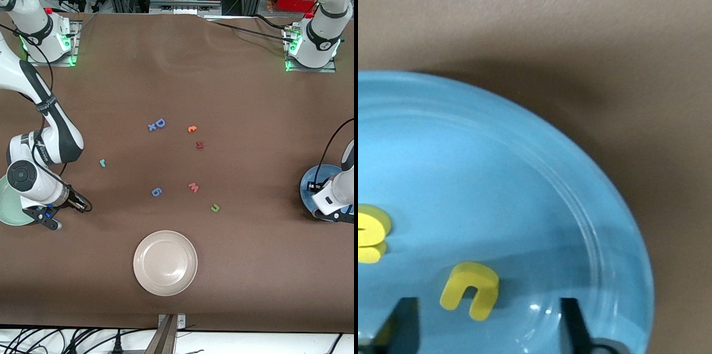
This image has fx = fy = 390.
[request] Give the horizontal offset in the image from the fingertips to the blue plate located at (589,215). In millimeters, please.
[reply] It's 40 mm to the right.
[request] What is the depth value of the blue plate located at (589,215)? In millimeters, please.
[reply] The camera is 150 mm from the blue plate located at (589,215).
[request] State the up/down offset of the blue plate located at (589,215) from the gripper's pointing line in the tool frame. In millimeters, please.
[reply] About 46 mm up.
